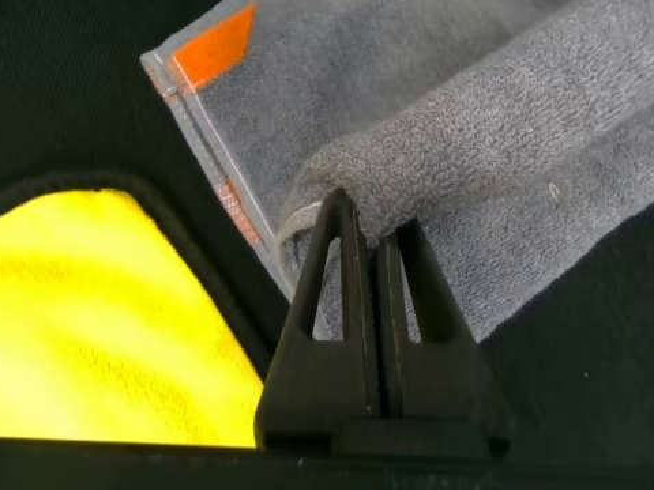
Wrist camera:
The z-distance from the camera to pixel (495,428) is 3 inches.
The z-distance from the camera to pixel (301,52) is 8 inches.
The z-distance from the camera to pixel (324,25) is 8 inches.
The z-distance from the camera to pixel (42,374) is 7 inches.
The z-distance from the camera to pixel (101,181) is 7 inches.
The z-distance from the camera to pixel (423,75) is 8 inches.
